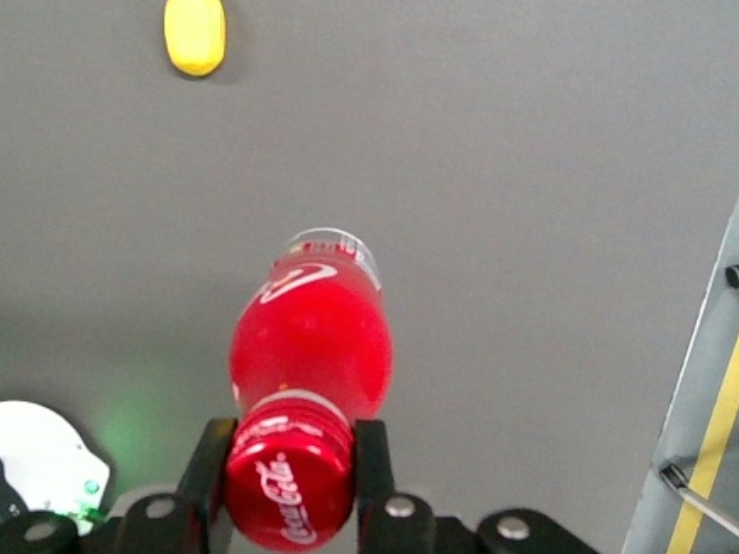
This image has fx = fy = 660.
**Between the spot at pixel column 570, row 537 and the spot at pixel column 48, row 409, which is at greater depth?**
spot at pixel column 48, row 409

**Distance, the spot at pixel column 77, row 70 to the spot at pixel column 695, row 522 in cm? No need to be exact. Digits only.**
183

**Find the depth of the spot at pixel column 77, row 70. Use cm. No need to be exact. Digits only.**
59

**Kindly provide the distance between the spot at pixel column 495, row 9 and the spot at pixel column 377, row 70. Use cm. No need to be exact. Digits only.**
12

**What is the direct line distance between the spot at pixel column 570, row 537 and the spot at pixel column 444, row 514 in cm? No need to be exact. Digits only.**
68

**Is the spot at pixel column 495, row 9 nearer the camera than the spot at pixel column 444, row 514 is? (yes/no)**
Yes

